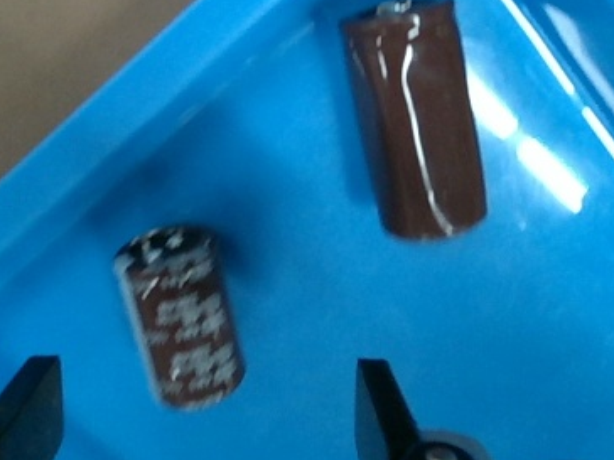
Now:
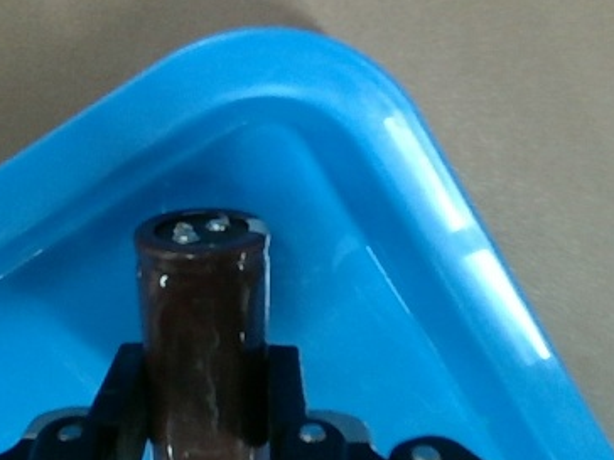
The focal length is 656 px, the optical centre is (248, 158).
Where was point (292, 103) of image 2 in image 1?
out of view
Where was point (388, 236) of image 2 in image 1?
[568, 9]
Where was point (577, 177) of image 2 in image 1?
out of view
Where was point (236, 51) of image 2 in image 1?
out of view
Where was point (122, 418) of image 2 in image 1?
on the gripper
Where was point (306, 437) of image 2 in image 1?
on the gripper
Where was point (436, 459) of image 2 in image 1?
on the gripper
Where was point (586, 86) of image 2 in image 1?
out of view
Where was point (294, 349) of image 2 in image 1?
on the gripper
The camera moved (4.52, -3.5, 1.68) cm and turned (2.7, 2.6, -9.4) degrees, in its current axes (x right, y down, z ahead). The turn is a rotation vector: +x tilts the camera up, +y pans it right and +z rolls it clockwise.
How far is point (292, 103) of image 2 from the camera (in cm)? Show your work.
Same point in image 1: out of view, so can't triangulate
Depth by eye ≈ 13.2 cm
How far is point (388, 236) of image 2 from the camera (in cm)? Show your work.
Same point in image 1: (568, 9)
Lens distortion: small
With the camera's turn undone = (568, 9) rotated by (-2.7, -2.6, 9.4) degrees = (547, 94)
Parallax in x = 547 − 388 = 159 px
Pixels from centre = 547 − 248 = 299 px
Depth = (focal length × move right − pixels from centre × move ahead) / parallax = (656 × 4.52 − 299 × 1.68) / 159 = (2965.12 − 502.32) / 159 = 2462.8 / 159 = 15.5 cm
